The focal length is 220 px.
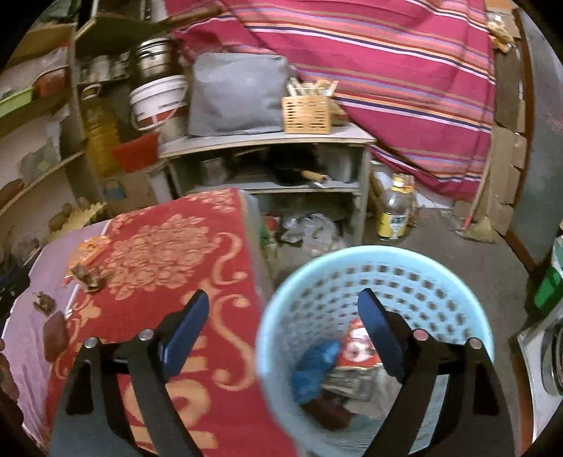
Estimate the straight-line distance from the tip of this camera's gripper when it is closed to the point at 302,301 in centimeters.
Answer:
12.1

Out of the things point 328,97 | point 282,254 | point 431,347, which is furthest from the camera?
point 282,254

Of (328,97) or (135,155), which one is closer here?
(328,97)

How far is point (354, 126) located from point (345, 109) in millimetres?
137

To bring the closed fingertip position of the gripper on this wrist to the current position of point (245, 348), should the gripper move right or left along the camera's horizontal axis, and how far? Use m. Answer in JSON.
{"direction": "left", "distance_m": 0.036}

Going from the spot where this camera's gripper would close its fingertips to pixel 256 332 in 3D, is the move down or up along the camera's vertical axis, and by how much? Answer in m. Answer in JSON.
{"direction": "down", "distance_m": 0.063}

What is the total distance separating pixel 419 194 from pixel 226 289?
1334 millimetres

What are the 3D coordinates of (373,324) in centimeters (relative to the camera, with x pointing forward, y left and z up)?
(9.0, -4.3, -4.5)

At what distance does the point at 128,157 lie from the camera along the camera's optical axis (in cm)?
66.4

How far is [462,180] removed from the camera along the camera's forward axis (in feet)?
3.185

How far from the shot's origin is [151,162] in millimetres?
736

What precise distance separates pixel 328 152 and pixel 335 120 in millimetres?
138

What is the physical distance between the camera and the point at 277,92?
632 mm

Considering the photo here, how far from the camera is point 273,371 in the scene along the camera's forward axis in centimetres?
14.8

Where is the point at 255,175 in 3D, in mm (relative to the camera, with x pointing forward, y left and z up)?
(895, 113, 233)

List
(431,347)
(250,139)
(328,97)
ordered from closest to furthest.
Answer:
1. (431,347)
2. (328,97)
3. (250,139)

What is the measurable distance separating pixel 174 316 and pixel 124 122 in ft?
4.001

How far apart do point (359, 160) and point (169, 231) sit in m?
0.618

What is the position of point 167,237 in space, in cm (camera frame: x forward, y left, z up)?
(34.9, 20.6, -1.1)

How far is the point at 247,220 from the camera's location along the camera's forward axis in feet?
1.272

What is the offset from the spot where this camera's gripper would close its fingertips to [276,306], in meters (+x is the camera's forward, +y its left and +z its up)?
(0.068, 0.007, -0.035)

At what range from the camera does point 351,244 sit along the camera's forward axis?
0.904 metres

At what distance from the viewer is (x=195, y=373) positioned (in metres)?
0.159

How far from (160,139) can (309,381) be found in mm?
1051

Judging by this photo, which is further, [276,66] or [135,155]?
[135,155]

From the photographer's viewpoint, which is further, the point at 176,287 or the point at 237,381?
the point at 176,287

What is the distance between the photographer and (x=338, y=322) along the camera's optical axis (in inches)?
12.48
